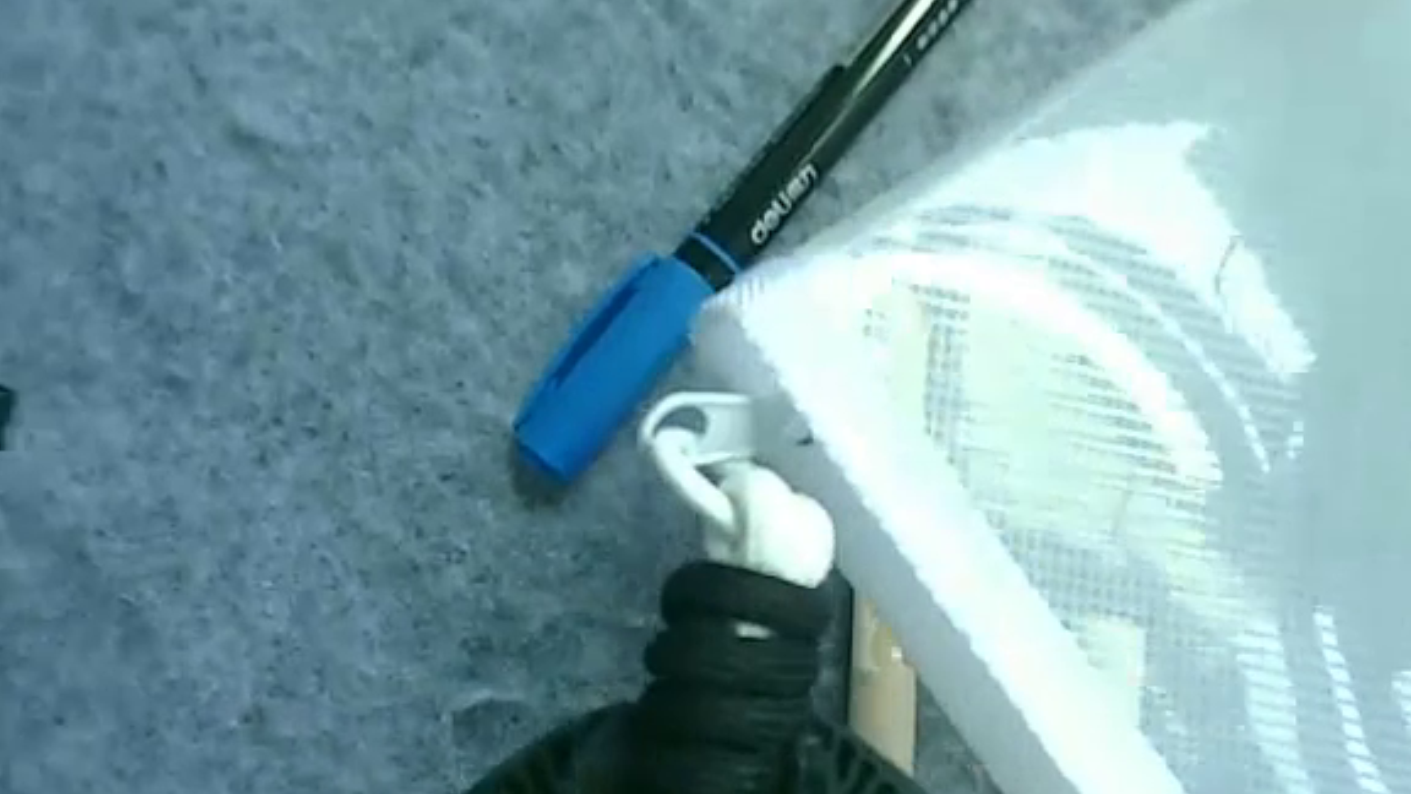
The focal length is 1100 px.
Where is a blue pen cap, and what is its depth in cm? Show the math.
Pixel: (623, 346)
Edges: (532, 464), (684, 266)
Size in the image = √((684 - 532)² + (464 - 266)²) = 250 px
Actual size ≈ 4.0 cm
Depth = focal length × actual size / size in the image = 1100 × 4.0 / 250 = 17.6 cm
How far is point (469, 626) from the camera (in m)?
0.187
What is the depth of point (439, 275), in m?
0.187
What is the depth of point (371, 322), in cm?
18.6
